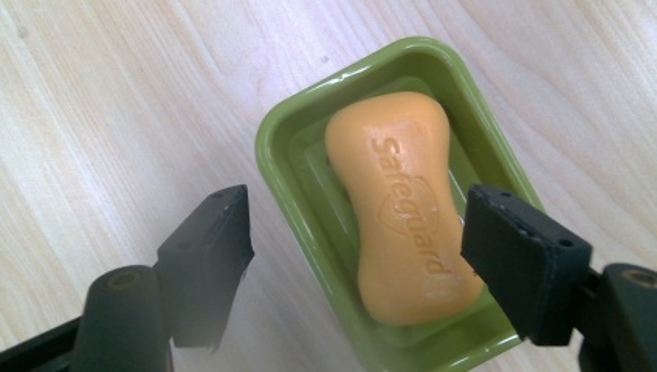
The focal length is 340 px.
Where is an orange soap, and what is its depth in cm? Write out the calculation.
Location: (420, 284)
Opposite edges: (379, 96), (427, 322)
Span in the image = √((427 - 379)² + (322 - 96)²) = 231 px
True span ≈ 9.1 cm
Depth = focal length × true span / span in the image = 340 × 9.1 / 231 = 13.4 cm
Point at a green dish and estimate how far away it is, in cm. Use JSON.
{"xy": [450, 344], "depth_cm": 14.2}
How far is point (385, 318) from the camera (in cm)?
13.4
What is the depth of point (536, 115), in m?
0.168
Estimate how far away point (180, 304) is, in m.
0.067
